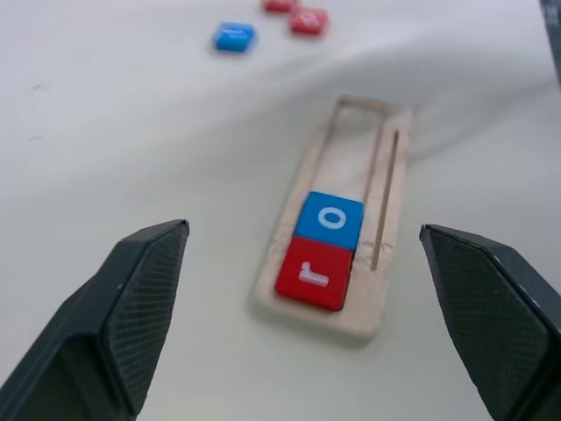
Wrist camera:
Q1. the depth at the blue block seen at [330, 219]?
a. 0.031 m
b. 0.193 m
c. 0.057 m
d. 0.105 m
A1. b. 0.193 m

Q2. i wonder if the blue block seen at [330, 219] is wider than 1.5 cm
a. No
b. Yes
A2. b. Yes

